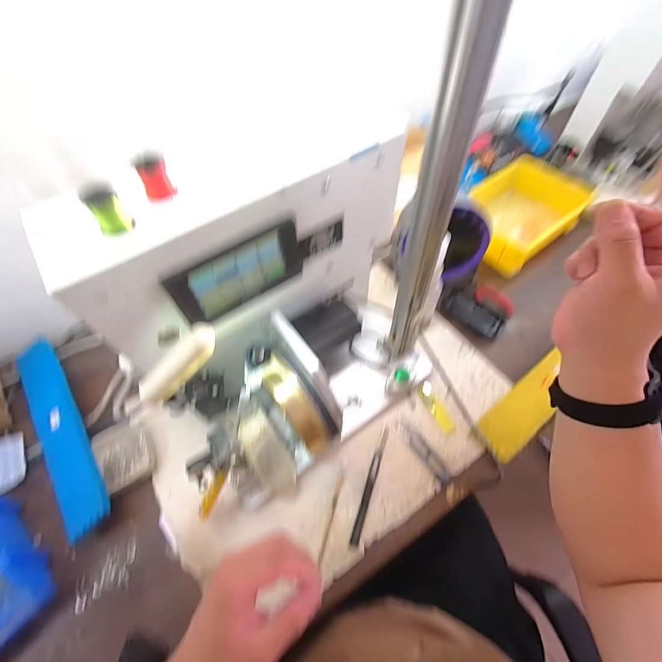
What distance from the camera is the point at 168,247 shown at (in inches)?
11.12

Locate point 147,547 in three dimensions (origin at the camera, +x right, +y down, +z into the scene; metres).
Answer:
(-0.246, 0.290, 0.463)

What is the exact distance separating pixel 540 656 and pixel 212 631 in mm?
490

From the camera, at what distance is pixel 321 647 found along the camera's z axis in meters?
0.421

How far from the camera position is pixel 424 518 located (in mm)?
471

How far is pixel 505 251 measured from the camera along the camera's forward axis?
0.664 m

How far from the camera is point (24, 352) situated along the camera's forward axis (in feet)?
1.988

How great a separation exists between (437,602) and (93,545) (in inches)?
18.69

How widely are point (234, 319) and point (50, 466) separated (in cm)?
38.7

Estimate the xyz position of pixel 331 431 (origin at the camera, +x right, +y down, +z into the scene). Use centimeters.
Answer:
(0.0, 10.9, 37.6)

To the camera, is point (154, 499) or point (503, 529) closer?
point (154, 499)

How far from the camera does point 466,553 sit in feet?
1.693

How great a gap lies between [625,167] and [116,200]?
101.0 cm

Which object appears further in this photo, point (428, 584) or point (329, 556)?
point (428, 584)

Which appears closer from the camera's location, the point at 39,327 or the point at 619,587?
the point at 619,587

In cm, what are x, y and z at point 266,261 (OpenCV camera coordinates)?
(-6.7, -7.2, 35.9)

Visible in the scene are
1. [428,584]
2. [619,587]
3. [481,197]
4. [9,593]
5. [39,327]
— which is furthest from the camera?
[481,197]

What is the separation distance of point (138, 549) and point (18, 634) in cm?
13.6

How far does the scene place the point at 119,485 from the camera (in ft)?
1.613

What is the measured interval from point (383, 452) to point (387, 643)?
21.8 centimetres

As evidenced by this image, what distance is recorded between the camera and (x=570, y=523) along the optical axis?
336mm

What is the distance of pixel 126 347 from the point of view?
33.5cm

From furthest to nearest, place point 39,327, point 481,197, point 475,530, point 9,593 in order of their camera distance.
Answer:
point 481,197, point 39,327, point 475,530, point 9,593
